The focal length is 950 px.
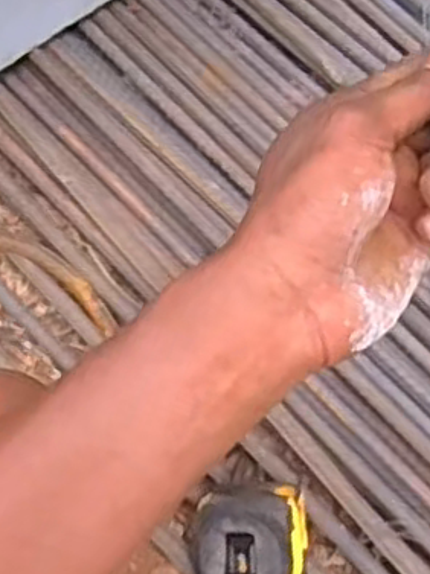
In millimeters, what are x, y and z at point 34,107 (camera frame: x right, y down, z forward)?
(-146, -145, 756)

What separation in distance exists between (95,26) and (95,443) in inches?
20.23

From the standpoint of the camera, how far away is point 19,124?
29.62 inches

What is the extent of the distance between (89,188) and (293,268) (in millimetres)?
439

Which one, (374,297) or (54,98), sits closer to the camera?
(374,297)

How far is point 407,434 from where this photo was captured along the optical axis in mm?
728

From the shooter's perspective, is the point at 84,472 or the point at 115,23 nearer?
the point at 84,472

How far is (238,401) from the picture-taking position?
0.348m

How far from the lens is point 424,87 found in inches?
14.79

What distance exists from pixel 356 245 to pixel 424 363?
417mm

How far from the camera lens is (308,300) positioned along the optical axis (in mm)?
345

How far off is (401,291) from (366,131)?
66mm

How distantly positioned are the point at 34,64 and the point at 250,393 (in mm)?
493

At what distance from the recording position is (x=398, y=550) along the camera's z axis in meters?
0.702

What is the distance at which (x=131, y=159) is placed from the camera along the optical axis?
75.7cm

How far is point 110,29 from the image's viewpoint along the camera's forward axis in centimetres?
77.5

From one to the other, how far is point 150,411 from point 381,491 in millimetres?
417

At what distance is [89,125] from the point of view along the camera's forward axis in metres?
0.760

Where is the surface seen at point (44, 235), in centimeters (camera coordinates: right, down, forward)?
(-13.5, -4.1, 75.6)

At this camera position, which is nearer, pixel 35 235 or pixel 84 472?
pixel 84 472

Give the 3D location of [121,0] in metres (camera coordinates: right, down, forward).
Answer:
(-0.079, -0.242, 0.784)
